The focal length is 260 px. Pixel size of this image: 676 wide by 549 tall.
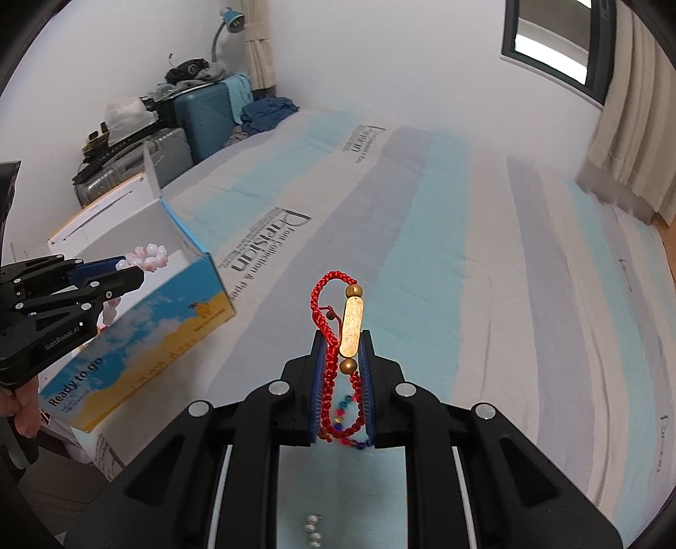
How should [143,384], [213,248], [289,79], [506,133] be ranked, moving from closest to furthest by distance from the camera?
[143,384] → [213,248] → [506,133] → [289,79]

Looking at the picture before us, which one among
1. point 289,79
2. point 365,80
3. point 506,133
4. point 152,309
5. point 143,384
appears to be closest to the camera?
point 152,309

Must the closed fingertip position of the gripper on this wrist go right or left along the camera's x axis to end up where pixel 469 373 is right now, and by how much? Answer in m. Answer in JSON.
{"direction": "right", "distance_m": 0.168}

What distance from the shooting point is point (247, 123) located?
910 mm

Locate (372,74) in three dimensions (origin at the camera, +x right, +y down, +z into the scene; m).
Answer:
(0.111, -0.808, 0.819)

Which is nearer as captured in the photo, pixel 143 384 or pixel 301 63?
pixel 143 384

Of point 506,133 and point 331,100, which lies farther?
point 331,100

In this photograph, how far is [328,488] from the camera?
0.211 metres

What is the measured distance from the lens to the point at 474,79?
682mm

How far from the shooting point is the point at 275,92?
1.000 m

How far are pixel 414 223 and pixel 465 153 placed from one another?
49.7cm

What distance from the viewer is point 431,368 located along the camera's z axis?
1.031ft

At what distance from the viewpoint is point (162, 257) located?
174mm

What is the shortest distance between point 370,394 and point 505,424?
4.5cm

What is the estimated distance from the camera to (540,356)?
1.044 feet

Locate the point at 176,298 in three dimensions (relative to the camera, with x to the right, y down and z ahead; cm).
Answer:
(-19.7, 2.8, 25.8)

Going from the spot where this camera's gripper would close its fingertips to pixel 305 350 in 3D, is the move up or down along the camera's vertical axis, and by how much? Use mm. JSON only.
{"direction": "down", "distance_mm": 62}

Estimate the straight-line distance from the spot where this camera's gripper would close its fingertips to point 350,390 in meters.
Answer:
0.194

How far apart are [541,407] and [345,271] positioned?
38.6 cm

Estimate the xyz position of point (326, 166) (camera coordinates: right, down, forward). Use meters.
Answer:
(-0.053, -0.315, 0.709)

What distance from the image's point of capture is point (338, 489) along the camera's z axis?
21.1cm

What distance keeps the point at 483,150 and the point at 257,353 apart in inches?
38.90

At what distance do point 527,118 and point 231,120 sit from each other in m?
1.209

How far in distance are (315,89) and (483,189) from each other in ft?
2.739

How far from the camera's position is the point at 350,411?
274mm

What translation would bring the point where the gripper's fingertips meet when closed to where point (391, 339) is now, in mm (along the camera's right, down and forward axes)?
(63, 52, 217)

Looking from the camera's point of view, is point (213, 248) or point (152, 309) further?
point (213, 248)
